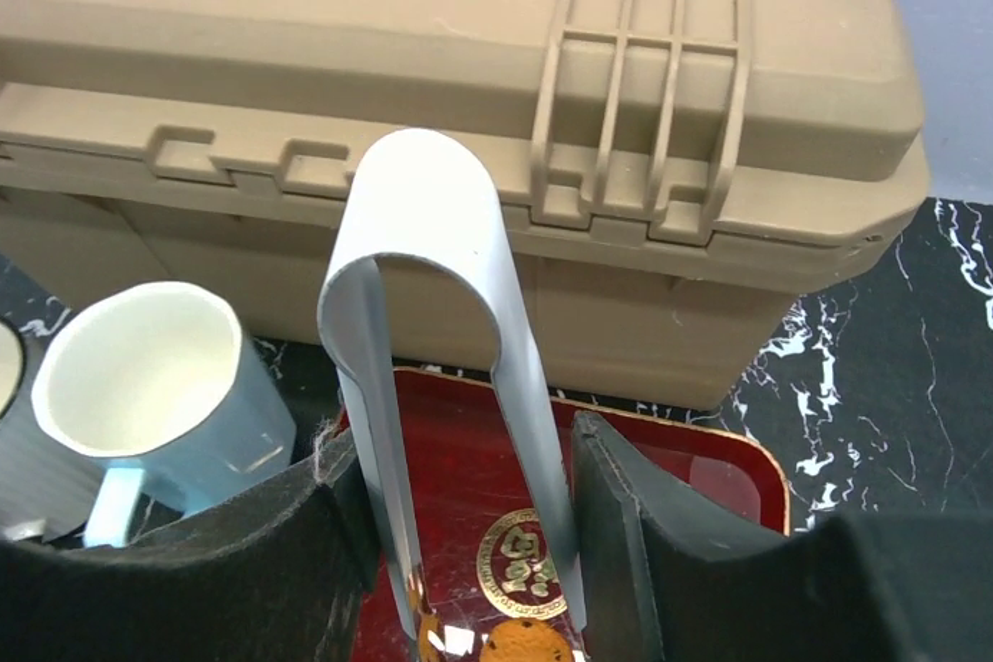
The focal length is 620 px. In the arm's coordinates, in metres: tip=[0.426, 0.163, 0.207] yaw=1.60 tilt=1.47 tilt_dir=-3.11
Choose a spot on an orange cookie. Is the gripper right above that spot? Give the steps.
Orange cookie: pixel (527, 661)
Where the gripper would land: (480, 424)
Error right in the picture ≈ 0.009 m
Error up in the picture ≈ -0.027 m
Picture right, in the arm's axes = (cos(yaw), sin(yaw)) = (cos(1.60), sin(1.60)) = (-0.029, 1.000)
Picture up, in the arm's axes = (-sin(yaw), cos(yaw)) = (-1.000, -0.029)
Move = error right × picture right + error up × picture up = 0.009 × (-0.029, 1.000) + (-0.027) × (-1.000, -0.029) = (0.027, 0.010) m
New position = tip + move = (0.426, 0.163) + (0.027, 0.010) = (0.453, 0.173) m
Distance to move = √(0.027² + 0.010²) = 0.029 m
Lined up (within 0.02 m)? 0.029 ≥ 0.02, so no
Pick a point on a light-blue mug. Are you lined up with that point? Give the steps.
Light-blue mug: pixel (155, 395)
Where the gripper would land: (480, 424)
Error right in the picture ≈ -0.136 m
Error up in the picture ≈ 0.057 m
Picture right, in the arm's axes = (cos(yaw), sin(yaw)) = (cos(1.60), sin(1.60)) = (-0.029, 1.000)
Picture up, in the arm's axes = (-sin(yaw), cos(yaw)) = (-1.000, -0.029)
Move = error right × picture right + error up × picture up = -0.136 × (-0.029, 1.000) + 0.057 × (-1.000, -0.029) = (-0.053, -0.138) m
New position = tip + move = (0.426, 0.163) + (-0.053, -0.138) = (0.373, 0.025) m
Distance to move = √((-0.053)² + (-0.138)²) = 0.148 m
Lined up (within 0.02 m)? 0.148 ≥ 0.02, so no
